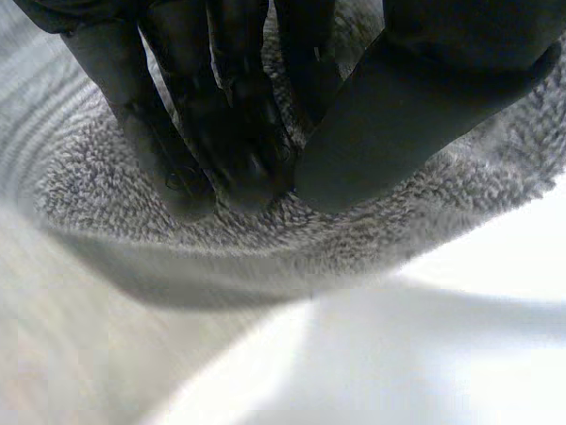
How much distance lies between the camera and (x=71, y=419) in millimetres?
536

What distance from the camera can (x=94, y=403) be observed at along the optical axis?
550 millimetres

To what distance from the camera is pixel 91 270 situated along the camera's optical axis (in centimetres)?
57.2

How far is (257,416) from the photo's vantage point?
1.583ft

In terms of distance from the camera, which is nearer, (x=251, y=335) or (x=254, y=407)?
(x=254, y=407)

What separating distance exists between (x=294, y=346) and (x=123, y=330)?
27.1cm

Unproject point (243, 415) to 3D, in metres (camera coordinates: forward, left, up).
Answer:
(0.503, 0.054, -0.278)

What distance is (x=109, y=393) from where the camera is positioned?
1.834 feet

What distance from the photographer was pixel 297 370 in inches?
20.82

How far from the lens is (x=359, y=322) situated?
55.0 centimetres

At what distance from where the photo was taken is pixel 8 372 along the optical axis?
0.52 meters

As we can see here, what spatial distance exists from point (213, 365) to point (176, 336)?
81 mm

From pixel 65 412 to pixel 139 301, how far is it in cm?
18.0

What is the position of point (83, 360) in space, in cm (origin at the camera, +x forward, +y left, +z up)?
(55.2, 29.8, -22.1)

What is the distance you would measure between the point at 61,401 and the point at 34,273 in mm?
191

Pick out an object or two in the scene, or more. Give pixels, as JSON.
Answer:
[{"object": "towel", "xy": [271, 242]}]
